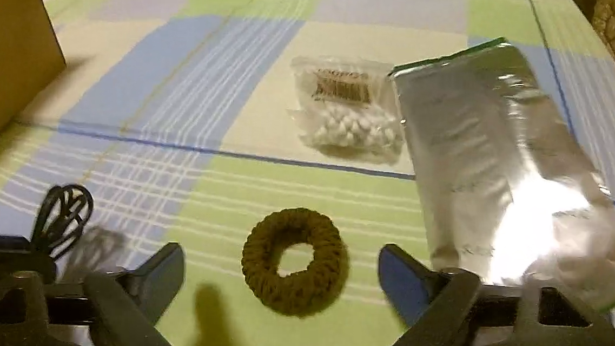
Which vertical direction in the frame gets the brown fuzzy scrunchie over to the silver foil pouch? up
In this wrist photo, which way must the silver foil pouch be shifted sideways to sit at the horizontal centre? left
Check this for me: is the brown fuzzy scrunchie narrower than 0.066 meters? Yes.
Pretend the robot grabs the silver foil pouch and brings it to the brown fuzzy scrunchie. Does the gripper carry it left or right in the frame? left
